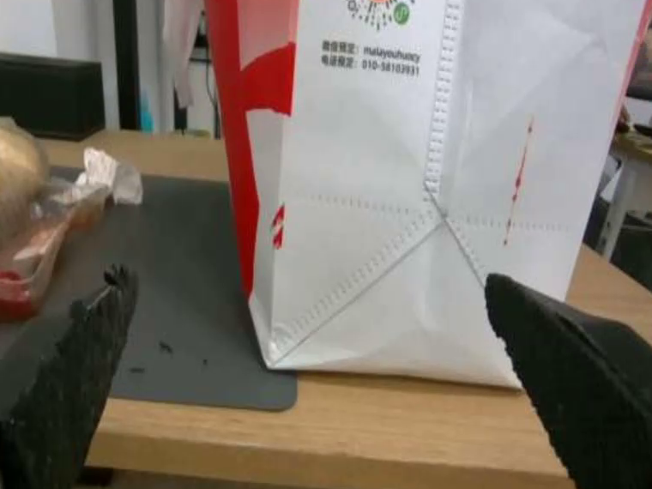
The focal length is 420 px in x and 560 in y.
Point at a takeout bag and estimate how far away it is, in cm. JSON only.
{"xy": [415, 173], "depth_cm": 25.9}
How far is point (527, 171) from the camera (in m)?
0.26
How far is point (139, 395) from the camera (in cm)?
27.6
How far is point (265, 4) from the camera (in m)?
0.26
